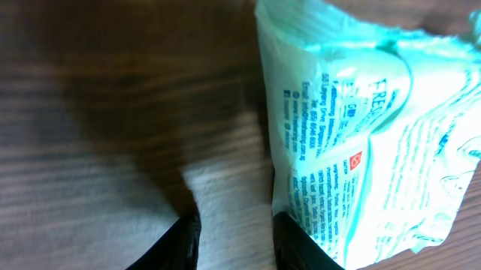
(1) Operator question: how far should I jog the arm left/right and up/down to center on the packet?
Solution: right 1.6 inches; up 2.1 inches
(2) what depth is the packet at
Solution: 2.9 inches
